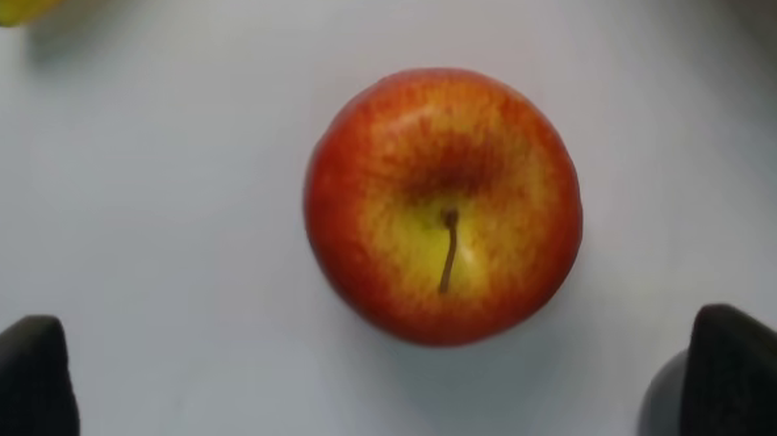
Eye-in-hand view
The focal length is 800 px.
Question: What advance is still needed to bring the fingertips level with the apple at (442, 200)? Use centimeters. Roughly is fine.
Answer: 9 cm

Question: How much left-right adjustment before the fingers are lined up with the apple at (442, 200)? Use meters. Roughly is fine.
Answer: 0.02 m right

